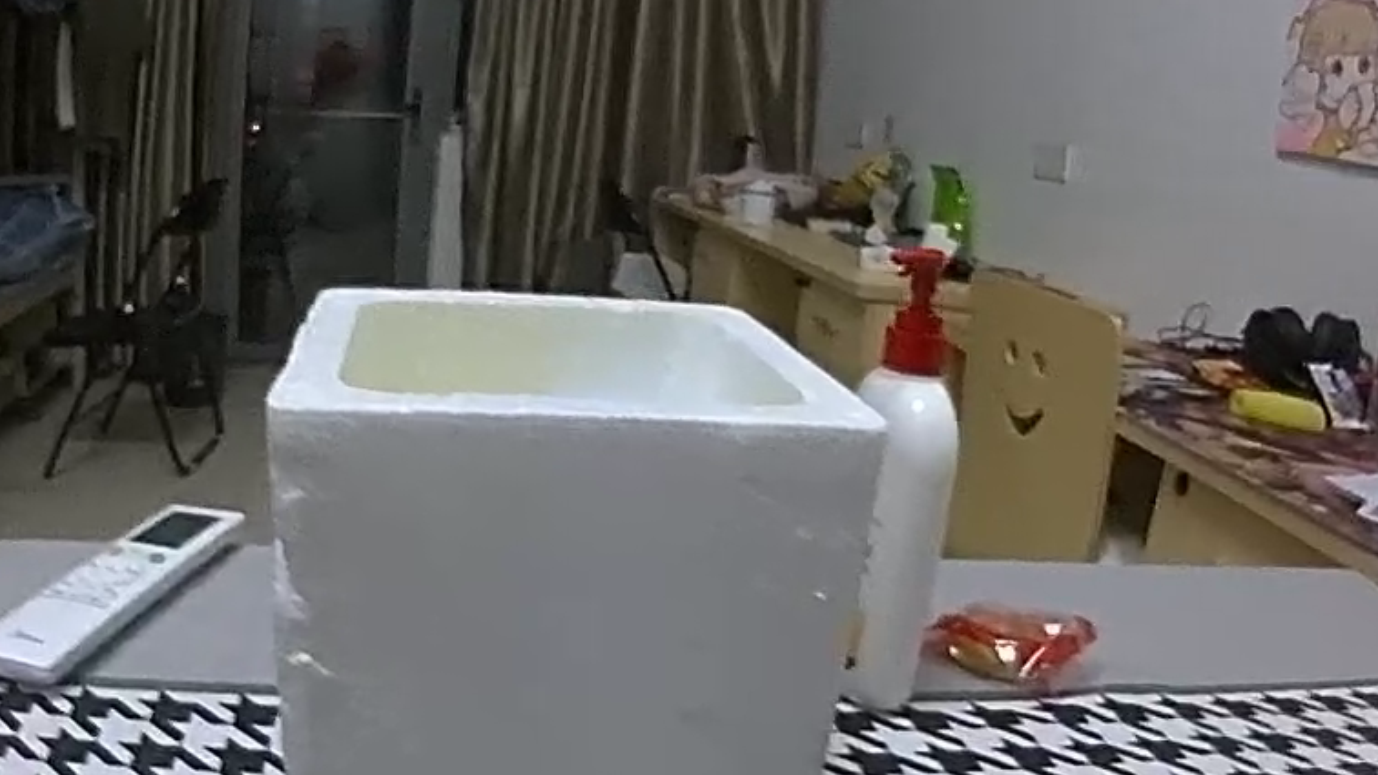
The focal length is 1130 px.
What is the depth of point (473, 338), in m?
0.436
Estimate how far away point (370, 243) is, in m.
3.845
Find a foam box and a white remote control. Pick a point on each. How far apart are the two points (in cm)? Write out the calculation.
Foam box: pixel (569, 529), depth ≈ 30.3 cm
White remote control: pixel (113, 588), depth ≈ 47.8 cm
Gap in the image plane ≈ 23.4 cm
Depth gap = 47.8 - 30.3 = 17.5 cm
Total distance = √(gap in the image plane² + depth gap²) = √(23.4² + 17.5²) = 29.2 cm
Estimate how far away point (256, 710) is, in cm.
43.5
